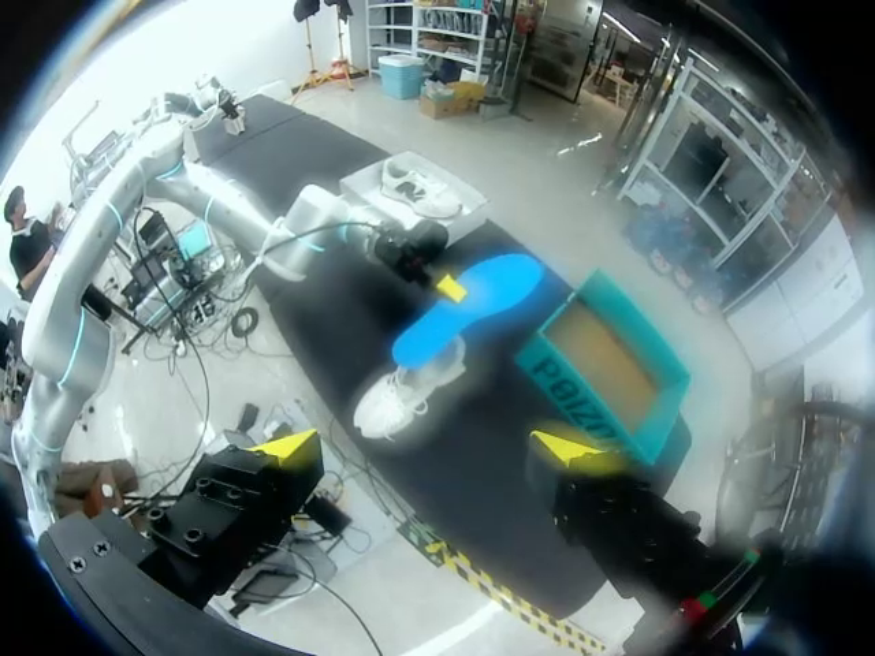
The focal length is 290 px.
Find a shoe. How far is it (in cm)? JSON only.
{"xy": [427, 194], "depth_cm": 80.9}
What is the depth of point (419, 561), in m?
1.039
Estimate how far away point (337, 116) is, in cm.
268.9
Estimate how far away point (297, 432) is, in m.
1.160
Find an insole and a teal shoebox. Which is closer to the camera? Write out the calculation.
Insole: at (502, 280), depth ≈ 40.8 cm
Teal shoebox: at (596, 358), depth ≈ 67.5 cm
Depths: 40.8 < 67.5
Closer to the camera: insole
